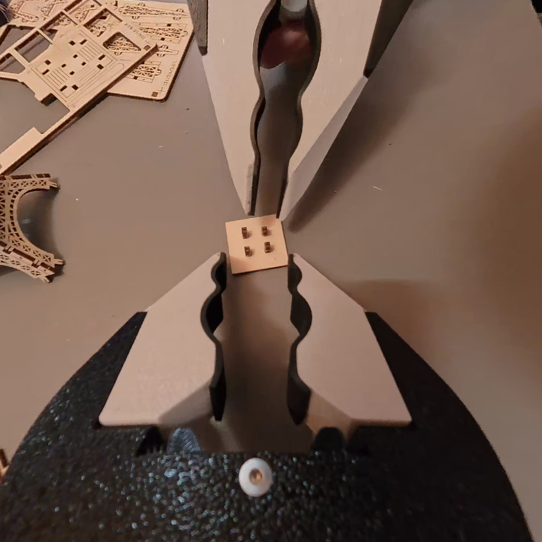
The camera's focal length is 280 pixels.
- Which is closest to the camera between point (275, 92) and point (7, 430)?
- Point (7, 430)
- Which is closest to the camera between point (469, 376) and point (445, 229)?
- Point (469, 376)
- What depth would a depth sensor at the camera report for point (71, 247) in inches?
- 7 inches
